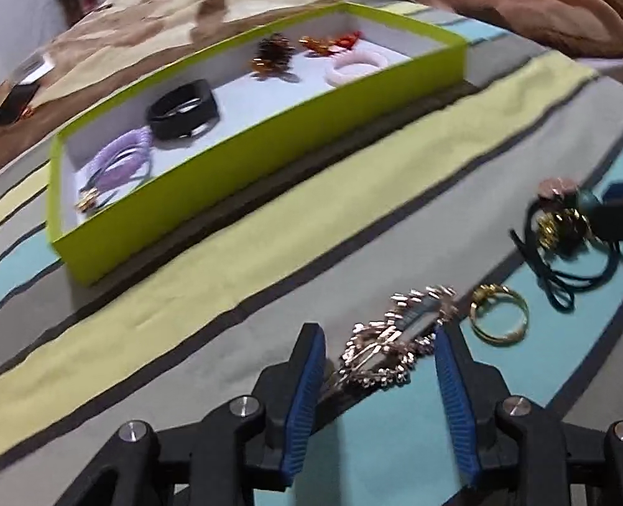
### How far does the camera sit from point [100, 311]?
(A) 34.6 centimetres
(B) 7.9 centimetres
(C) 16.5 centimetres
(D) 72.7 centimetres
(C)

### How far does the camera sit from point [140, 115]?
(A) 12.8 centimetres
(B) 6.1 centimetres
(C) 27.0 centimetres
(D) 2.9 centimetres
(C)

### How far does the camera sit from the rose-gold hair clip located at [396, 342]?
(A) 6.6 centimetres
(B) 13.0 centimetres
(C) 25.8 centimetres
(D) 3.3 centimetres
(B)

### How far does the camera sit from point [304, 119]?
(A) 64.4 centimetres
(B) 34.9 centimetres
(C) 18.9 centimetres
(C)

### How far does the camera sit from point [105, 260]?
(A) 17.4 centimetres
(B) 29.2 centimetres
(A)

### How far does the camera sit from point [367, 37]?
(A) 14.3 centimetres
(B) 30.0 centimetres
(B)

